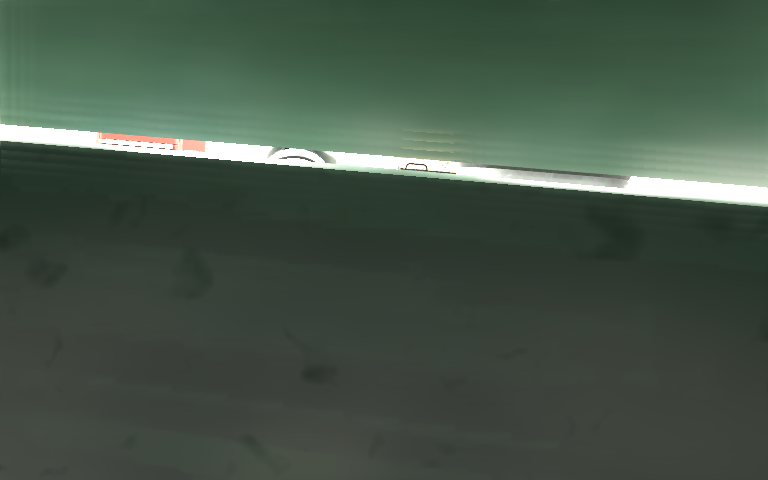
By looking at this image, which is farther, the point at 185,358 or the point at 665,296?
the point at 185,358

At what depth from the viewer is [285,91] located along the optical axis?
0.287 feet

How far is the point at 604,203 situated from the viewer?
232 mm

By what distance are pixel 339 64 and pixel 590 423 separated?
0.241 metres

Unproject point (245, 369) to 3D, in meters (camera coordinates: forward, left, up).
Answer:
(0.262, 0.077, -0.072)

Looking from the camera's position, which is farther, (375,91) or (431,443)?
(431,443)

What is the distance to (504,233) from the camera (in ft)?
0.783

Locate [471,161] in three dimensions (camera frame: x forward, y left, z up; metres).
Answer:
(0.214, -0.039, 0.035)

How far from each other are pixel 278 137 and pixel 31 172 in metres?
0.179

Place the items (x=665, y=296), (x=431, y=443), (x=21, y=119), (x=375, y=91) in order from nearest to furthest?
1. (x=375, y=91)
2. (x=21, y=119)
3. (x=665, y=296)
4. (x=431, y=443)

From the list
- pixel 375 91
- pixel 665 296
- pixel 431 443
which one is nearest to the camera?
pixel 375 91

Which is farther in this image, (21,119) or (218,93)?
(21,119)

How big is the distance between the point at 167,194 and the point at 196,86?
187 millimetres

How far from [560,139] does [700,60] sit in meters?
0.069

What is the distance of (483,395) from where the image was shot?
0.248 meters

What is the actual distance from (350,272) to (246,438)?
0.113m

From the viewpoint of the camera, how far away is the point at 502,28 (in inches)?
1.79

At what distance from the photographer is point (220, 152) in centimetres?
334.2

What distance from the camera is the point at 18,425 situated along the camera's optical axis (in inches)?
11.15

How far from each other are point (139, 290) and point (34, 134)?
12.871 feet

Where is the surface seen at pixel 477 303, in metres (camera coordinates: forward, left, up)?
(0.244, -0.048, -0.033)

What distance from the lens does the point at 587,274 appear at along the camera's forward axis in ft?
0.773

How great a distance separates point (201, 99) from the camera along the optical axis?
0.347 feet
